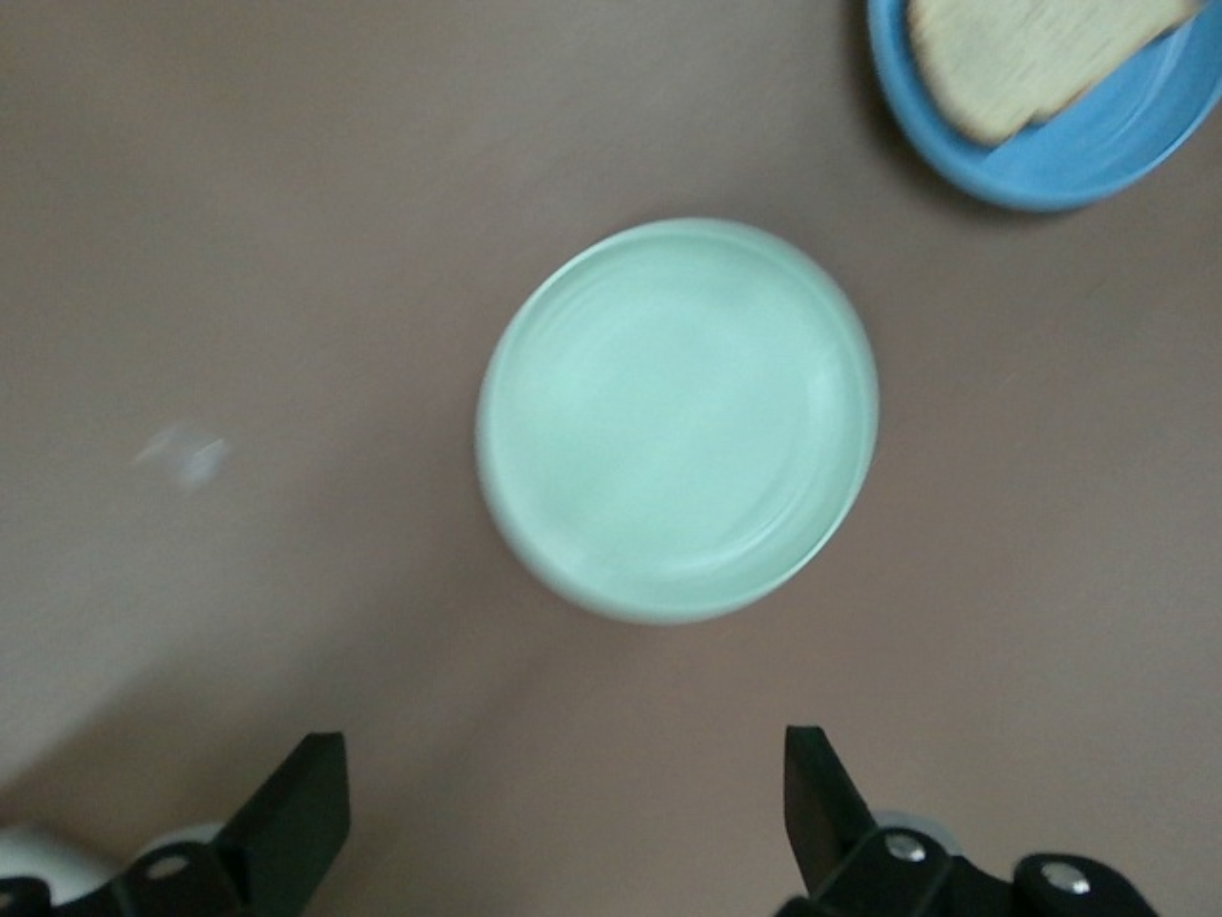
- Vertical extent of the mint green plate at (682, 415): 18 millimeters
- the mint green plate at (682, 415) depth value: 389 millimeters
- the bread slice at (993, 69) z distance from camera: 356 millimeters
